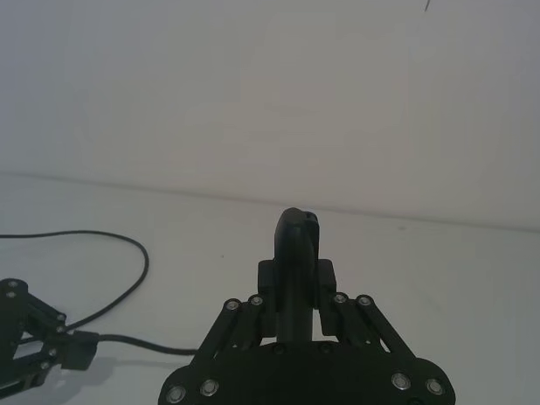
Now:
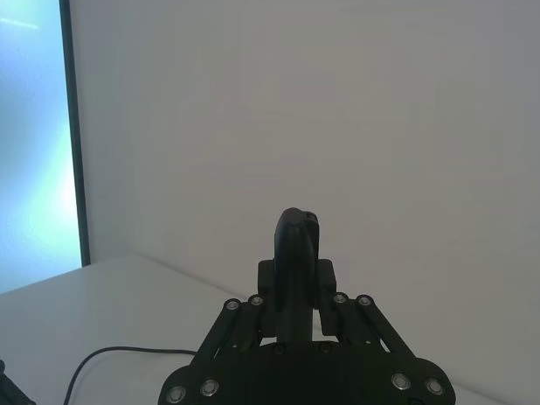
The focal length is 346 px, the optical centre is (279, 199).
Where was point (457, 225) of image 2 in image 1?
[299, 75]
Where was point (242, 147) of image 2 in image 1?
[92, 26]
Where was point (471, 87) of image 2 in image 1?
out of view
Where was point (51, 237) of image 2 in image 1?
out of view
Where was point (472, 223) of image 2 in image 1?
[309, 71]
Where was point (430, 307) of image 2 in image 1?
[287, 152]
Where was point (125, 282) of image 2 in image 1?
out of view
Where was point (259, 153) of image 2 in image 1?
[112, 31]
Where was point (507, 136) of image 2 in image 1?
out of view
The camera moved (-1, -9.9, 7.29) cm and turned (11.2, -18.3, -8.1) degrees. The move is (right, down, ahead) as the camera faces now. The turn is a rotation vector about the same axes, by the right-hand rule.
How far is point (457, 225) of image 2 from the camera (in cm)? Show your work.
Match in image 1: (299, 75)
Lens distortion: small
Corrected for the turn = (299, 75) rotated by (-11.2, 18.3, 8.1) degrees = (426, 153)
Disparity in y = 153 - 225 = -72 px
Pixels from centre = 153 - 199 = -46 px
Depth = (focal length * move down - pixels from centre * move ahead) / disparity = (346 * (-9.9) - (-46) * 7.29) / (-72) = (-3425.4 - (-335.34)) / (-72) = -3090.06 / (-72) = 42.9 cm
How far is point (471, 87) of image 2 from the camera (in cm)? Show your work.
Match in image 1: out of view, so can't triangulate
Depth ~ 39.1 cm
